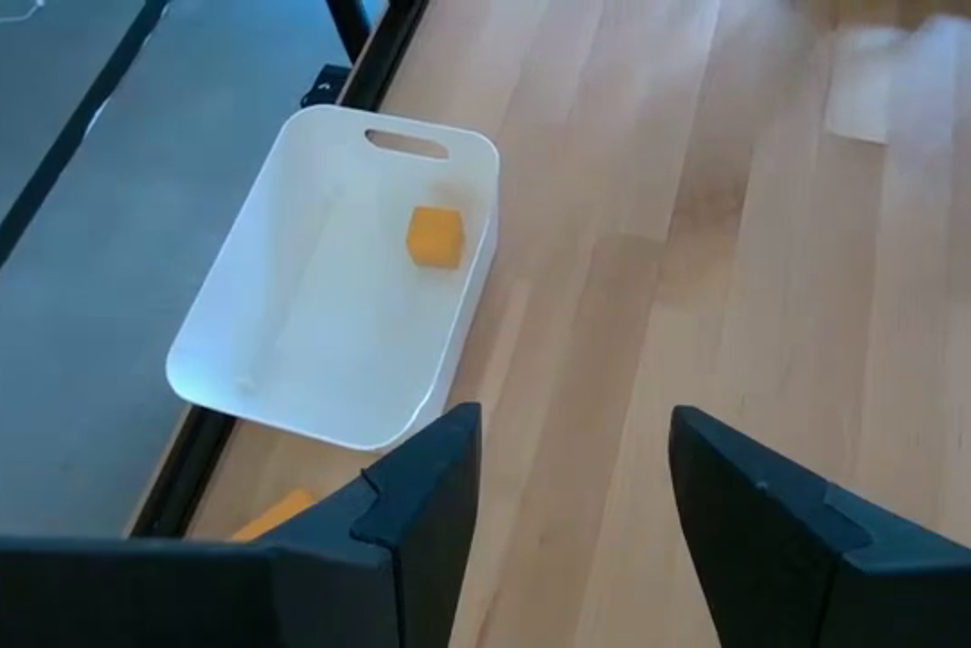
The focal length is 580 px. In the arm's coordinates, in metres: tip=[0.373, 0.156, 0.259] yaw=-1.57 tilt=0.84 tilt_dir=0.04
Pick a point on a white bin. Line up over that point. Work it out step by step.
White bin: pixel (317, 348)
Spot straight below the gripper: (568, 575)
Error right in the picture ≈ -0.166 m
Error up in the picture ≈ 0.144 m
Picture right, in the arm's axes = (cos(yaw), sin(yaw)) = (cos(-1.57), sin(-1.57)) = (0.001, -1.000)
Picture up, in the arm's axes = (-sin(yaw), cos(yaw)) = (1.000, 0.001)
Move = error right × picture right + error up × picture up = -0.166 × (0.001, -1.000) + 0.144 × (1.000, 0.001) = (0.144, 0.166) m
Goal = tip + move = (0.373, 0.156) + (0.144, 0.166) = (0.517, 0.322) m
Distance to move = √(0.144² + 0.166²) = 0.220 m
Lined up already (within 0.02 m)? 0.220 ≥ 0.02, so no
